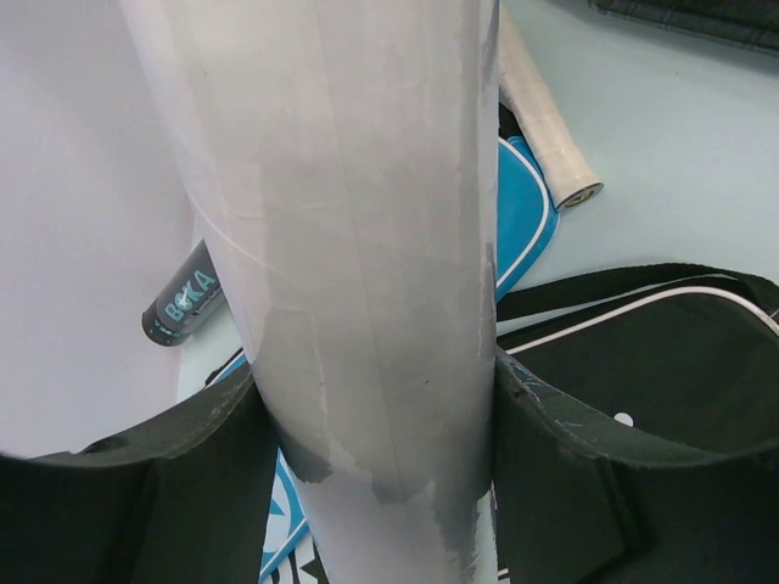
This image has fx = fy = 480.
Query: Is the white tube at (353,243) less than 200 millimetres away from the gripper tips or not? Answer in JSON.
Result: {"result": true}
